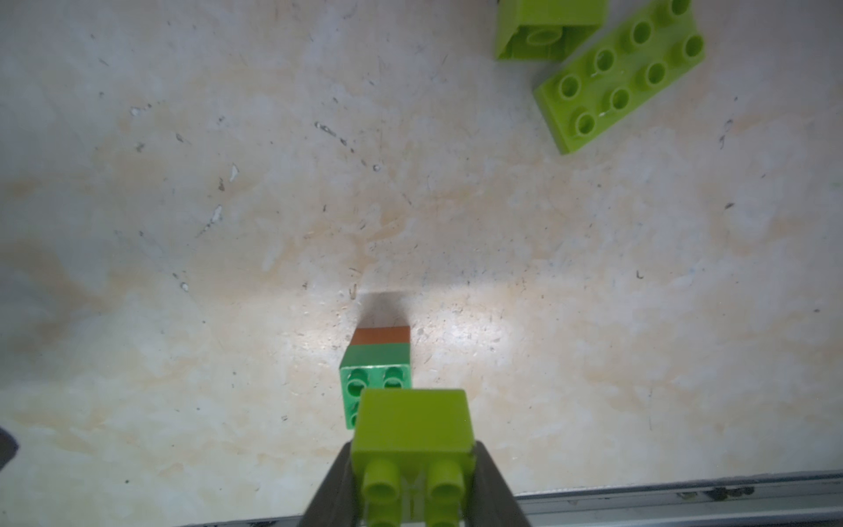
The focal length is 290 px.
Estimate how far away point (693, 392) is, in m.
0.181
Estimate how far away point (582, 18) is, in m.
0.105
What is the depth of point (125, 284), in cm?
16.1
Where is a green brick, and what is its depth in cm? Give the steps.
Location: (654, 48)
Opposite edges: (600, 41), (644, 102)
Span in the image = √((644 − 600)² + (102 − 41)²) = 75 px
Physical span ≈ 3.1 cm
Depth = focal length × physical span / span in the image = 290 × 3.1 / 75 = 12.0 cm
